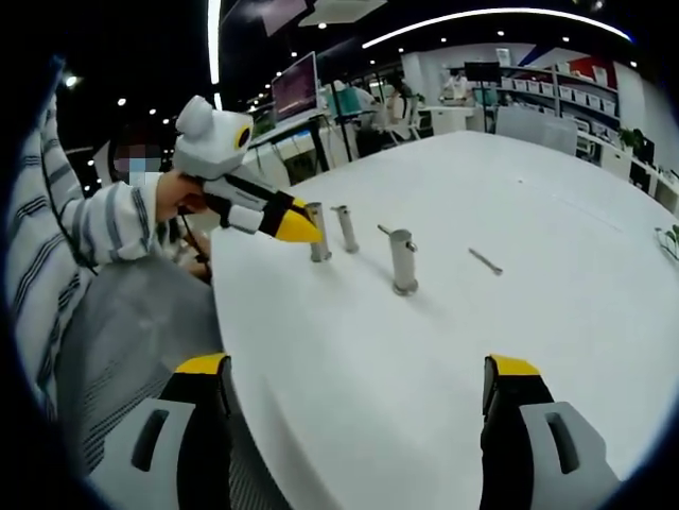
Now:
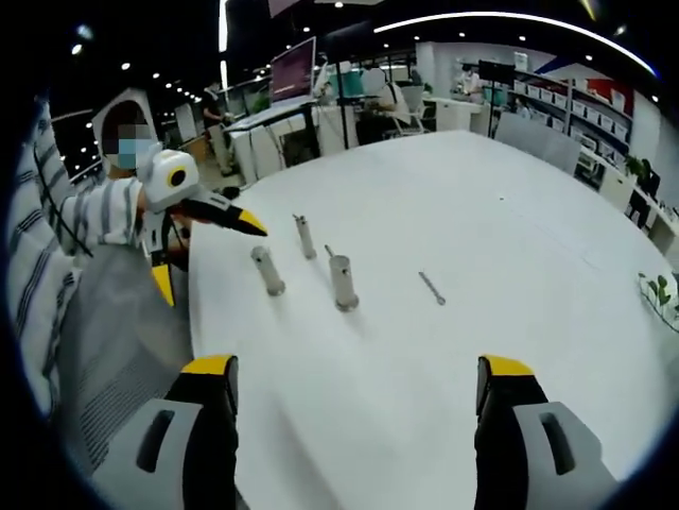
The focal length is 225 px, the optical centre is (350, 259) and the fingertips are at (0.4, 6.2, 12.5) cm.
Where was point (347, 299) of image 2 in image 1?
[406, 283]
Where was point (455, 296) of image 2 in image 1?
[509, 267]
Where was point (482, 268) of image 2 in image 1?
[523, 240]
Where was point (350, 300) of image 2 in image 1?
[409, 284]
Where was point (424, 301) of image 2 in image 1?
[481, 275]
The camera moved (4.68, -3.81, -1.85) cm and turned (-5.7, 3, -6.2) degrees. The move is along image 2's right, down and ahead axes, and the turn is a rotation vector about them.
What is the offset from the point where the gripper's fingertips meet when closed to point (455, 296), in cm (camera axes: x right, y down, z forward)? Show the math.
Same point in image 1: (509, 267)
Lens distortion: too large to triangulate
Depth by eye: about 23.8 cm
Right of the camera: about 12.2 cm
Down from the camera: about 4.3 cm
From the fingertips = (right, down, depth) - fingertips = (12.2, 4.3, 23.8) - (0.4, 6.2, 12.5) = (11.8, -1.9, 11.3) cm
Is that point where the fingertips would close? no
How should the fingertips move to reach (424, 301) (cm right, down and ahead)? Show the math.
Same point in image 1: (481, 275)
Lens distortion: too large to triangulate
Depth by eye: about 24.1 cm
Right of the camera: about 8.4 cm
Down from the camera: about 4.7 cm
From the fingertips = (right, down, depth) - fingertips = (8.4, 4.7, 24.1) - (0.4, 6.2, 12.5) = (8.0, -1.5, 11.6) cm
Is that point where the fingertips would close? no
